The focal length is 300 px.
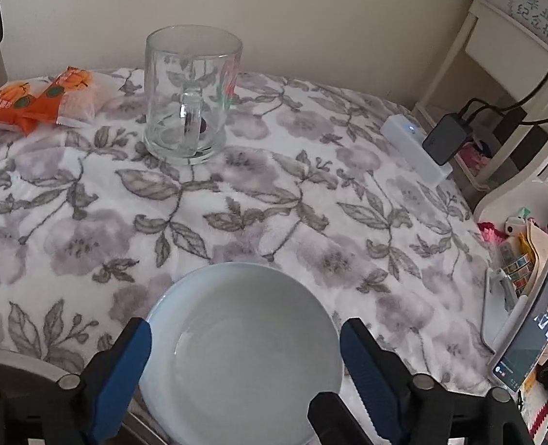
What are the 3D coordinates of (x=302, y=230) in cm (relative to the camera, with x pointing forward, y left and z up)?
(25.0, -2.4, -0.7)

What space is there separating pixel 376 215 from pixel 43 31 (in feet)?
1.684

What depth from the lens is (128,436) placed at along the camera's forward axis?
97 millimetres

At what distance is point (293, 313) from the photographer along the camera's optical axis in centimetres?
17.6

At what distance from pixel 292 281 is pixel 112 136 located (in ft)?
0.752

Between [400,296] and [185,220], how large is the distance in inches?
7.91

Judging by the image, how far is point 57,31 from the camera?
0.277m

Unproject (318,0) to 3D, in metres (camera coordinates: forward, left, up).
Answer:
(0.351, -0.076, 0.331)

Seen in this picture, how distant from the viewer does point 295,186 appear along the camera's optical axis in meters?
0.289

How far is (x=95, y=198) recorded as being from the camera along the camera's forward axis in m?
0.223

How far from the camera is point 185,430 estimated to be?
0.119m

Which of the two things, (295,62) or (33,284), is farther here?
(295,62)

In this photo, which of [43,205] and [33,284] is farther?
[43,205]

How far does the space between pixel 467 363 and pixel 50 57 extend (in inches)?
26.21

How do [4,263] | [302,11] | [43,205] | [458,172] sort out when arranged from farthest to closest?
[458,172]
[302,11]
[43,205]
[4,263]

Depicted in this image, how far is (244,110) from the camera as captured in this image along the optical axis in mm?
340

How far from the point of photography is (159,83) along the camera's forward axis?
0.673ft
